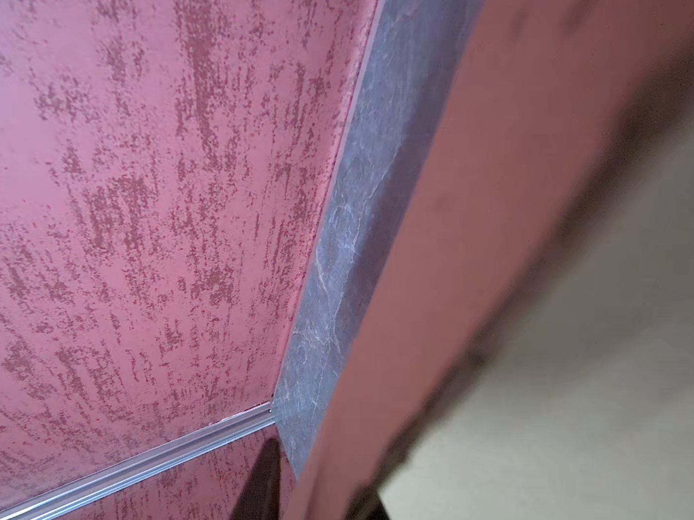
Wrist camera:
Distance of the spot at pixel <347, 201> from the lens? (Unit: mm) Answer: Maybe 319 mm.
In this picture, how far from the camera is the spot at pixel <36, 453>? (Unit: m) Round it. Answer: The spot at pixel <36, 453> sits about 0.42 m away.
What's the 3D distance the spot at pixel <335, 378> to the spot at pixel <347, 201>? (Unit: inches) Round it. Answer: 8 in
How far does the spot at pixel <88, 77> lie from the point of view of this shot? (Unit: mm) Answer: Its depth is about 191 mm.
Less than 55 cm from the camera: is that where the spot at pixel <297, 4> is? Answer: Yes.
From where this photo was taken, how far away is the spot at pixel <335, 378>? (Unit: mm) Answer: 405 mm.
